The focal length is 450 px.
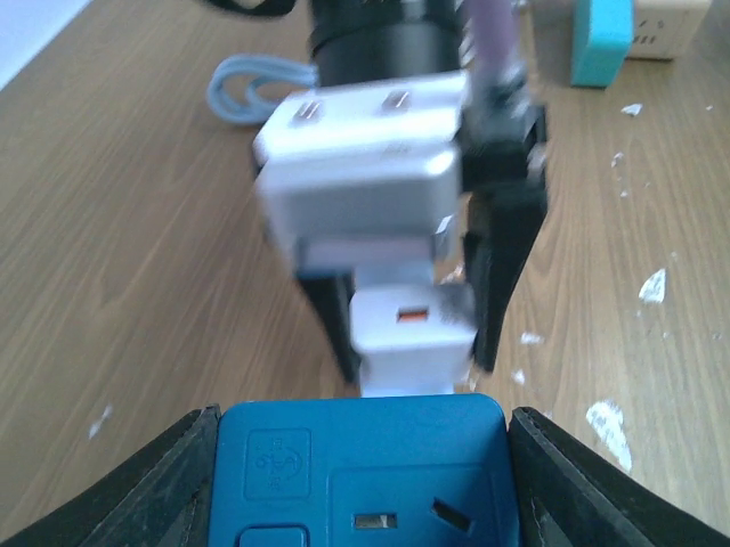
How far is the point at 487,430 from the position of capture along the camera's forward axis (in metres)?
0.09

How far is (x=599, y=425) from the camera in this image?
0.23 metres

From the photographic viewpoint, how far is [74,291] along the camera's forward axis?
0.29 meters

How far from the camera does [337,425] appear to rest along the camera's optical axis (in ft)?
0.30

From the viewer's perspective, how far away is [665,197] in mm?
308

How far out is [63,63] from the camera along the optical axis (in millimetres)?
455

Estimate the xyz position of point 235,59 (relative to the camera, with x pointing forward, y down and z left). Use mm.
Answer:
(362, -178, 104)

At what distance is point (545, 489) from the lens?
0.08 m

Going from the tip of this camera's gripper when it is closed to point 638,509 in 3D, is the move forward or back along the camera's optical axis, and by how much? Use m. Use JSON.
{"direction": "back", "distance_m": 0.039}

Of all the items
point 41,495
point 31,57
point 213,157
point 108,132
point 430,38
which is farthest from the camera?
point 31,57

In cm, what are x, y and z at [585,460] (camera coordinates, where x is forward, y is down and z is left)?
(6.8, 2.8, -3.4)

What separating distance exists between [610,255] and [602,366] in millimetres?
79

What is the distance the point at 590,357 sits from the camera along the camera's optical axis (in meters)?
0.25

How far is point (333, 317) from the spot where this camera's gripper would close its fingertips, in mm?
79

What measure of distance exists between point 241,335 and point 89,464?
0.10 m

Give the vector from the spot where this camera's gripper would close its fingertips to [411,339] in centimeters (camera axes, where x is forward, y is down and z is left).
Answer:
(8.0, -1.0, -1.8)

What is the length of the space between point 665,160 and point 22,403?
0.45 m

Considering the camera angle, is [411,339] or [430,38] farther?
[411,339]

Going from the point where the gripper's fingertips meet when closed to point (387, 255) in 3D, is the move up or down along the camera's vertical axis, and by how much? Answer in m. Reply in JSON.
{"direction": "up", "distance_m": 0.039}

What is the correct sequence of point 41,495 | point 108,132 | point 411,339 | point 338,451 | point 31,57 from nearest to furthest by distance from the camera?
1. point 338,451
2. point 411,339
3. point 41,495
4. point 108,132
5. point 31,57

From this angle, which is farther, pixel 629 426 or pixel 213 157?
pixel 213 157

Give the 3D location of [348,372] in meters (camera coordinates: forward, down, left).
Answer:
(0.184, 0.038, 0.006)

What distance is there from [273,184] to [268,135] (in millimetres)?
12

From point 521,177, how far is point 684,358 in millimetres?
181

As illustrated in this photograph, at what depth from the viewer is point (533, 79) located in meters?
0.39

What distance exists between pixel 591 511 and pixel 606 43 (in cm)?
38.2

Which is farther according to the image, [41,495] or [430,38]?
[41,495]
